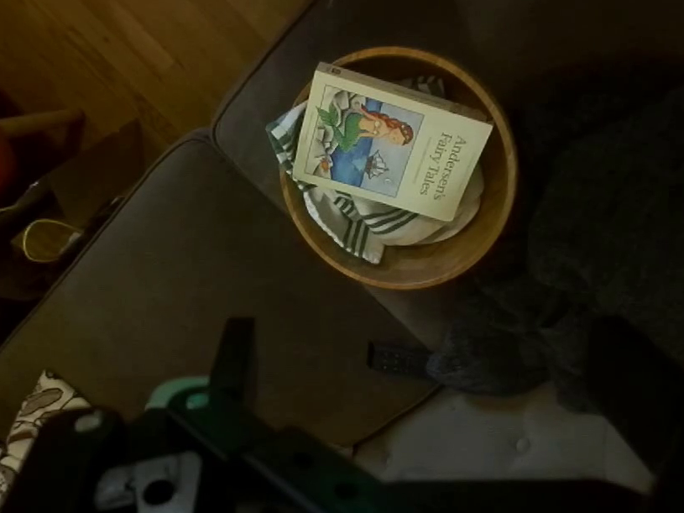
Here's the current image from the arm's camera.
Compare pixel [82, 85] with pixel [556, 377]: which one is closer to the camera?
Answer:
pixel [556, 377]
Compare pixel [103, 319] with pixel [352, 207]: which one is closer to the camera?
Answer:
pixel [352, 207]
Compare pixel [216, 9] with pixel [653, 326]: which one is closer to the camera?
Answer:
pixel [653, 326]
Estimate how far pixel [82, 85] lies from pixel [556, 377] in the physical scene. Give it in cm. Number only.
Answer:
112.2
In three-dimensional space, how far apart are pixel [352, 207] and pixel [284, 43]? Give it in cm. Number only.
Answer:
18.6
